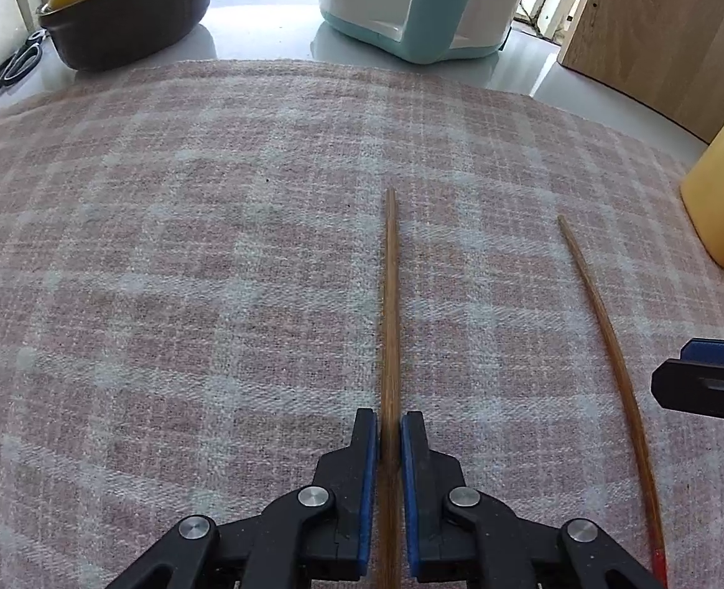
[request] Tell me the distance from the viewpoint to the spot at pixel column 383, row 513.
A) 53 cm
B) 24 cm
C) 116 cm
D) 11 cm
[reply] D
[request] Please report the distance between the lens and the spot at pixel column 410, row 471.
A) 16 cm
B) 9 cm
C) 30 cm
[reply] B
[request] Checking: how far is the spot at pixel column 562, row 384 from my camera right now?
A) 26 cm
B) 88 cm
C) 14 cm
D) 48 cm
[reply] C
[request] Which lies at the greater depth: the spot at pixel column 461, row 307 or the spot at pixel column 153, row 474?
A) the spot at pixel column 153, row 474
B) the spot at pixel column 461, row 307
[reply] B
[request] Guess how far the spot at pixel column 333, row 565 is from the lens.
A) 9 cm
B) 4 cm
C) 6 cm
[reply] C
[request] what is distance of the spot at pixel column 211, row 294 to the camera
A) 3 cm
B) 14 cm
C) 7 cm
[reply] B
[request] distance from the spot at pixel column 562, row 384 to the spot at pixel column 383, row 513?
A) 9 cm
B) 19 cm
C) 2 cm
D) 4 cm
[reply] A
